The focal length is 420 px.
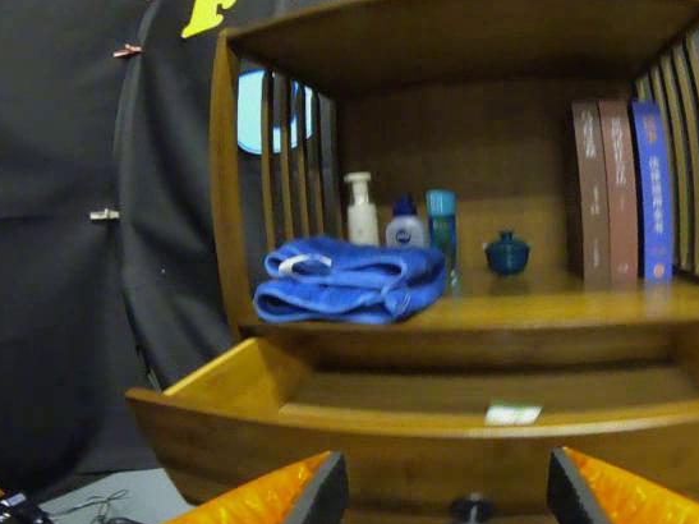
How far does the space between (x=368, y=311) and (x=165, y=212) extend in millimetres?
1045

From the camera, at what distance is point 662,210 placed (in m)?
0.405

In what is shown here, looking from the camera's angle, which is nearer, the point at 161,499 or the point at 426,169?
the point at 426,169

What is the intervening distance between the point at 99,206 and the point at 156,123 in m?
0.348

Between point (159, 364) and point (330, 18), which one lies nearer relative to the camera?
point (330, 18)

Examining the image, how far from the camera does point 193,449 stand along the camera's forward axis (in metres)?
0.249

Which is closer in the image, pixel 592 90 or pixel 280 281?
pixel 280 281

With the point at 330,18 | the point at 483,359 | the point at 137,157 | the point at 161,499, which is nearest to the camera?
the point at 330,18

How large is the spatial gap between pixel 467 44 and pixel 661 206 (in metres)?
0.346

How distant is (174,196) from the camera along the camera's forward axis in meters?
1.214

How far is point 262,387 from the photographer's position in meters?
0.421

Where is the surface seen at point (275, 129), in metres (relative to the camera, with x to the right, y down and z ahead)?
(-0.114, -0.214, 0.567)

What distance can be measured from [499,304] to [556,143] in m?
0.374

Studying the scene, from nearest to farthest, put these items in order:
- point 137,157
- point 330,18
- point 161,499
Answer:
point 330,18
point 161,499
point 137,157

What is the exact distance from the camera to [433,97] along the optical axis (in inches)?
25.89

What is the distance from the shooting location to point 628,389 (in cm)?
34.0

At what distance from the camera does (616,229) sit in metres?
0.439

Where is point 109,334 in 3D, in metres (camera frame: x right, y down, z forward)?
(-0.789, 0.237, 1.168)

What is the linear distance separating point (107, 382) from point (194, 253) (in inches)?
22.61

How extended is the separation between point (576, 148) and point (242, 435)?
50.0cm

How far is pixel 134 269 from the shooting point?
1.224 metres

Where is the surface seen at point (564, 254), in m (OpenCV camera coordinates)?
(0.341, -0.017, 0.609)

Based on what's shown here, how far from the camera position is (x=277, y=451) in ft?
0.717
